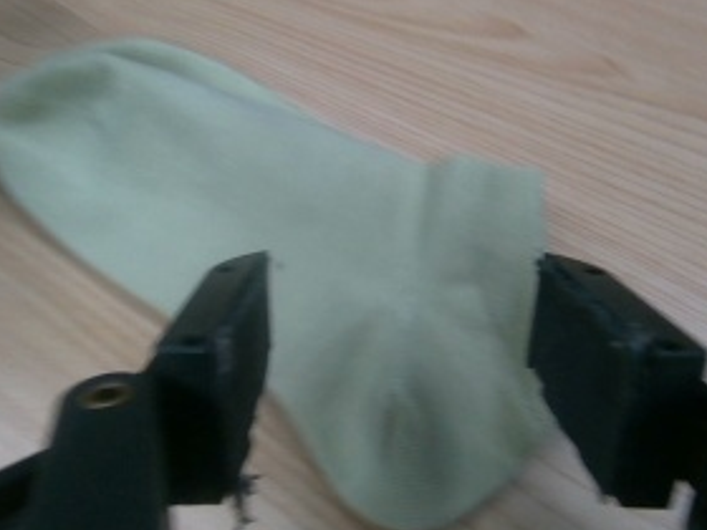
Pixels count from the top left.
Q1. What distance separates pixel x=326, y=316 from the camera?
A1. 6.1 inches.

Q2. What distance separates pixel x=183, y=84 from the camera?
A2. 7.6 inches.

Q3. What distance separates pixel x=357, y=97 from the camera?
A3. 7.5 inches.

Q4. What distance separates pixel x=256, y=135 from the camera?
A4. 7.2 inches.

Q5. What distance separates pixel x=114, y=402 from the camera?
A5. 2.7 inches.

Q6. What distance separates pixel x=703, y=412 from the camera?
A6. 2.9 inches.

